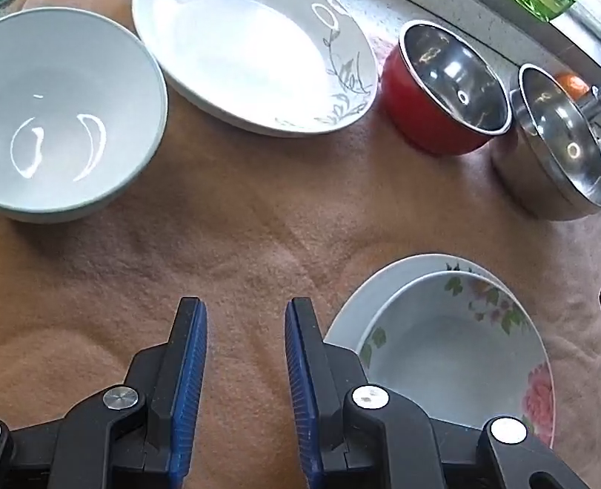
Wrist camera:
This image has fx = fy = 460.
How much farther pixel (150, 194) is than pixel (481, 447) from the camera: 16 cm.
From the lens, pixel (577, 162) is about 38 cm away.
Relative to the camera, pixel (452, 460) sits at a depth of 7 cm.
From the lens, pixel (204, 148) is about 25 cm away.
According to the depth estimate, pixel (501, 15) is 51 cm from the camera.
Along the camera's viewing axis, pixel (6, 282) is 18 cm out.
